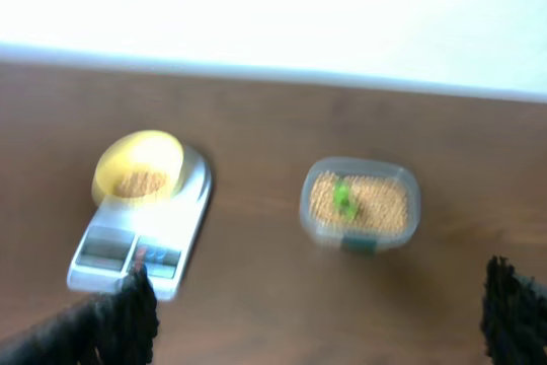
1. Relative to the gripper, how far over to the left or right is the white scale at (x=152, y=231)?
Left 23.2 cm.
2. How much farther forward along the approach axis is the white scale than the fingertips?
32.3 cm.
